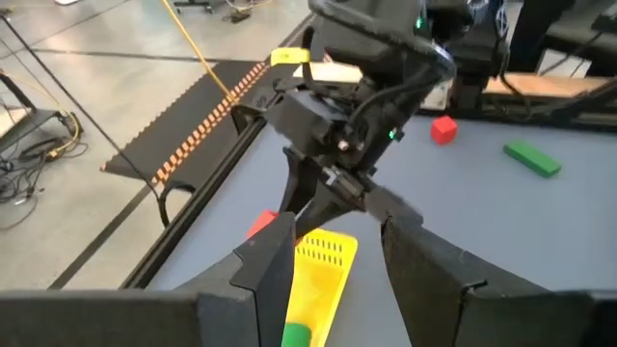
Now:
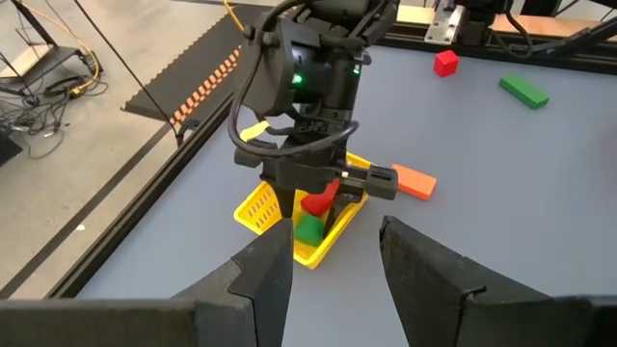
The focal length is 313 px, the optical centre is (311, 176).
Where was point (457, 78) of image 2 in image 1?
[457, 145]
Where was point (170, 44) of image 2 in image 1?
[152, 102]
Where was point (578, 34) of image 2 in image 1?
[578, 97]
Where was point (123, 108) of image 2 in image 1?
[103, 169]
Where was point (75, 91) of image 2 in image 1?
[52, 153]
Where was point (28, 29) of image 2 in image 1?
[5, 94]
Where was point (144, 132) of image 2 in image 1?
[124, 194]
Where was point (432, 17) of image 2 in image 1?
hidden
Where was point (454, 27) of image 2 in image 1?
[445, 90]
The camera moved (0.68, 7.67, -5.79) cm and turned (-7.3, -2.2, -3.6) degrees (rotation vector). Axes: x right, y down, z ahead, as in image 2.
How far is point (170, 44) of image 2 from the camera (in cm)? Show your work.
Match in image 1: (152, 102)
Lens distortion: small
Corrected for the turn = (152, 102) rotated by (7.3, 2.2, 3.6) degrees = (167, 50)
Parallax in y = 50 - 44 = 6 px, too small to triangulate
Estimated depth ≈ 258.6 cm
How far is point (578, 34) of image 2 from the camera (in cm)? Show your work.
Match in image 1: (578, 97)
Lens distortion: small
Corrected for the turn = (578, 97) rotated by (7.3, 2.2, 3.6) degrees = (617, 68)
Parallax in x = 617 - 578 = 39 px
Pixels from centre = 617 - 311 = 306 px
Depth = (focal length · move right - pixels from centre · move ahead) / parallax = (313 · 0.68 - 306 · (-5.79)) / 39 = (212.84 - (-1771.74)) / 39 = 1984.58 / 39 = 50.9 cm
